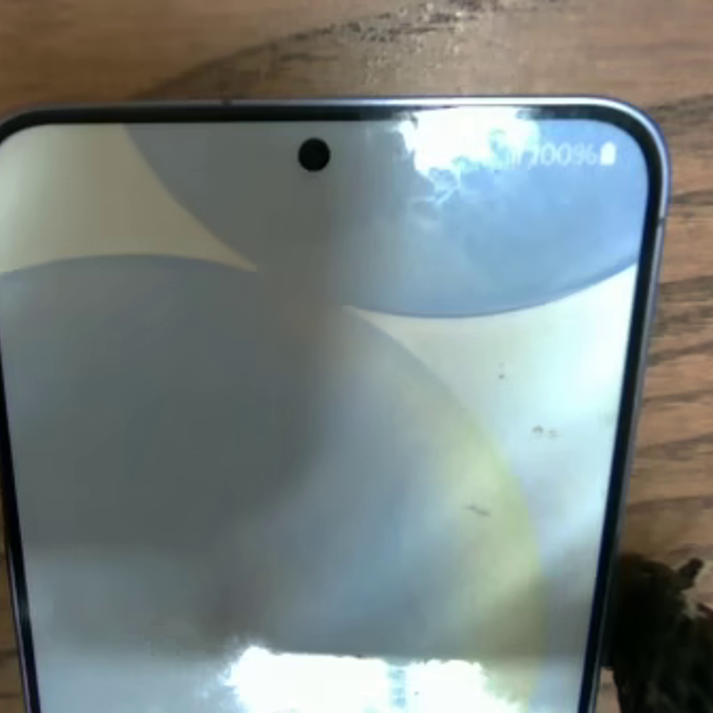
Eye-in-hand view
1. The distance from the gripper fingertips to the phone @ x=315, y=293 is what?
48 mm
